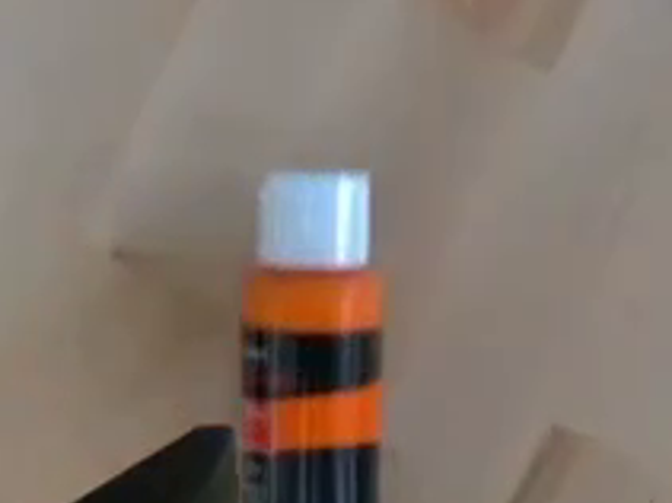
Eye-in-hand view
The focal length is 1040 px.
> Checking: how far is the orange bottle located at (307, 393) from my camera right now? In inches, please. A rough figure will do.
9 in
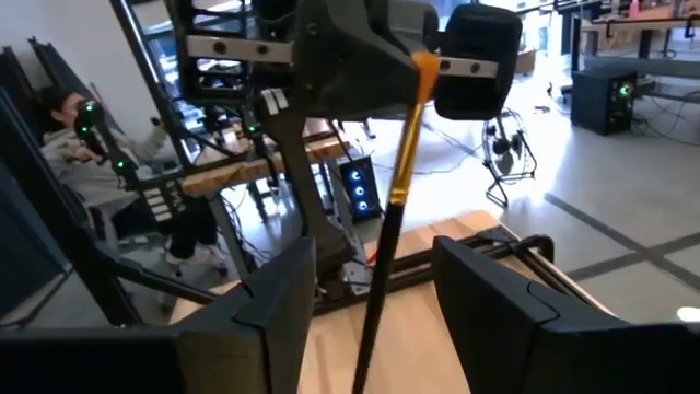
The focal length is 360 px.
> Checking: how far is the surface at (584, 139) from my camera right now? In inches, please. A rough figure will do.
120 in
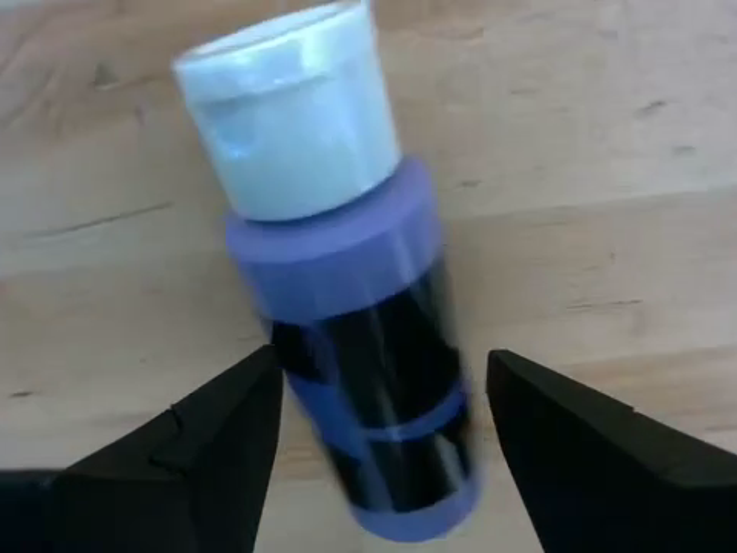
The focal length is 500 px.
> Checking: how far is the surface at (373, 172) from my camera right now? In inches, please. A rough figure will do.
3 in
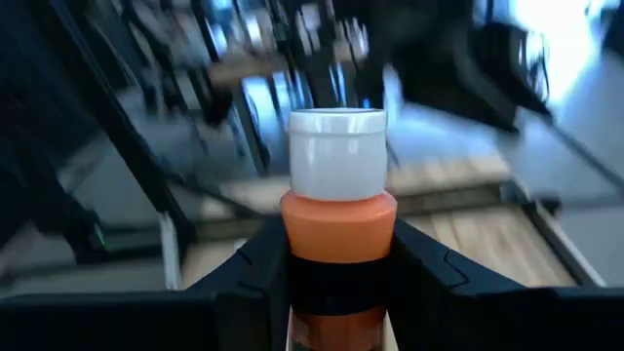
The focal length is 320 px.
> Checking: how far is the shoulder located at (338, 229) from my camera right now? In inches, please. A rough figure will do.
3 in
